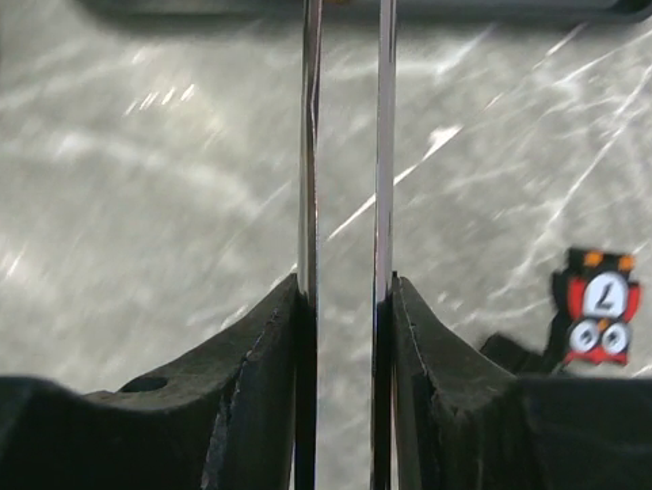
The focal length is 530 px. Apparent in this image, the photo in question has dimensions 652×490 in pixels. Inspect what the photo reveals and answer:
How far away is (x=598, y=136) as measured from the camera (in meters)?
0.322

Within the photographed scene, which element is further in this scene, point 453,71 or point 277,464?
point 453,71

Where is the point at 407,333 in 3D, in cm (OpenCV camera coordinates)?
(1.6, 1.7, 10.1)

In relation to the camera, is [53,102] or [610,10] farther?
[610,10]

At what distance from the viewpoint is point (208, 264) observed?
0.274 meters

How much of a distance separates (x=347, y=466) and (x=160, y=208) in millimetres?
171

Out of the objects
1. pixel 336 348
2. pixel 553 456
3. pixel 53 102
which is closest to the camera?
pixel 553 456

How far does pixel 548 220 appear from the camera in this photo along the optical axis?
1.041 ft

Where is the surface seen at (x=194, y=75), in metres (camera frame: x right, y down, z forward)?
(-0.065, -0.084, 0.266)

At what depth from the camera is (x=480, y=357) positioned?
0.089m

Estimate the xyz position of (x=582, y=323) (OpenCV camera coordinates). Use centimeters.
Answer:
(15.2, 4.7, 30.7)

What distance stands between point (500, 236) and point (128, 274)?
8.08 inches

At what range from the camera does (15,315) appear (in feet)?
0.841

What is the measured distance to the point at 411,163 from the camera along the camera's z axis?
0.295 metres

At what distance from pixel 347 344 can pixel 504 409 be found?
0.264 m

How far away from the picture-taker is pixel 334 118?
0.283 m

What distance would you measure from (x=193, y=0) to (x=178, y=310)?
15.2 cm

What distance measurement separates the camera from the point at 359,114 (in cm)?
28.6

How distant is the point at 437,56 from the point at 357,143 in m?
0.069

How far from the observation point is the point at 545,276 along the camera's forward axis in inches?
12.58

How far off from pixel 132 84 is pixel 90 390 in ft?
0.483

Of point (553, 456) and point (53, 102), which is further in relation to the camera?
point (53, 102)

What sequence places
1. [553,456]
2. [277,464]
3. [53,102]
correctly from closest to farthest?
1. [553,456]
2. [277,464]
3. [53,102]
